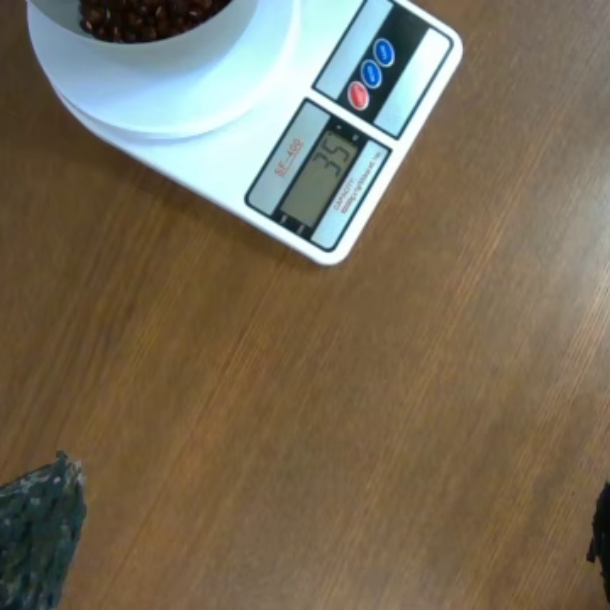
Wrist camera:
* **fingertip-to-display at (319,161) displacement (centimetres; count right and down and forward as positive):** (-1.6, -1.1, 23.2)
